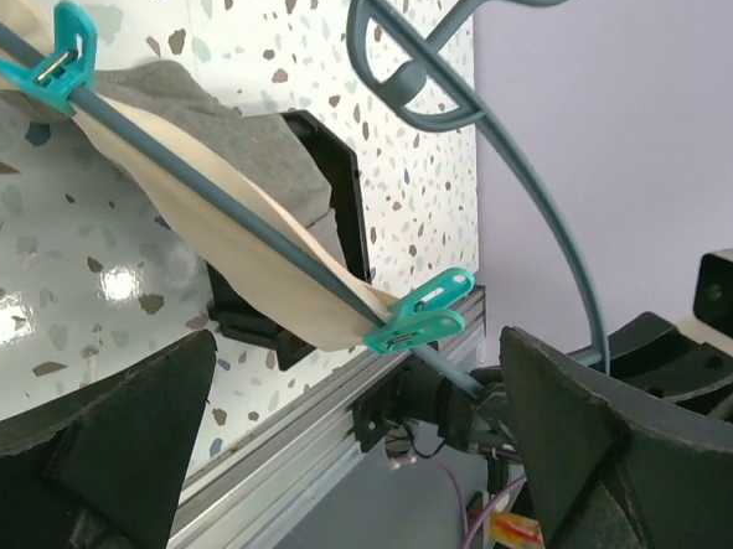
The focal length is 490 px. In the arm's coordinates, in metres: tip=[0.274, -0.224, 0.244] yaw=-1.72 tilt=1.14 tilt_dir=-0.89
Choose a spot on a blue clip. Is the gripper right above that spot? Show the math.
Blue clip: pixel (50, 83)
Spot straight below the gripper: (31, 272)
Offset right in the picture ~ -0.046 m (measured in the arm's xy plane; from this camera angle, the point appears right of the landing spot)
Offset up in the picture ~ 0.077 m
Picture right, in the arm's axes = (cos(yaw), sin(yaw)) = (cos(-1.72), sin(-1.72)) = (-0.149, -0.989)
Picture up, in the arm's axes = (-sin(yaw), cos(yaw)) = (0.989, -0.149)
Move = offset right * picture right + offset up * picture up = -0.046 * (-0.149, -0.989) + 0.077 * (0.989, -0.149) = (0.083, 0.034) m
Goal = tip + move = (0.274, -0.224) + (0.083, 0.034) = (0.357, -0.190) m
Length of the move = sqrt(0.083**2 + 0.034**2) = 0.090 m
Lined up (within 0.02 m)? 0.090 >= 0.02, so no
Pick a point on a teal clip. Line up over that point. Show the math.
Teal clip: pixel (422, 320)
Spot straight below the gripper: (31, 272)
Offset right in the picture ~ 0.042 m
Offset up in the picture ~ -0.004 m
Picture right, in the arm's axes = (cos(yaw), sin(yaw)) = (cos(-1.72), sin(-1.72)) = (-0.149, -0.989)
Picture up, in the arm's axes = (-sin(yaw), cos(yaw)) = (0.989, -0.149)
Move = offset right * picture right + offset up * picture up = 0.042 * (-0.149, -0.989) + (-0.004) * (0.989, -0.149) = (-0.010, -0.041) m
Goal = tip + move = (0.274, -0.224) + (-0.010, -0.041) = (0.264, -0.265) m
Length of the move = sqrt((-0.010)**2 + (-0.041)**2) = 0.042 m
Lined up before the move (within 0.02 m)? 0.042 >= 0.02, so no
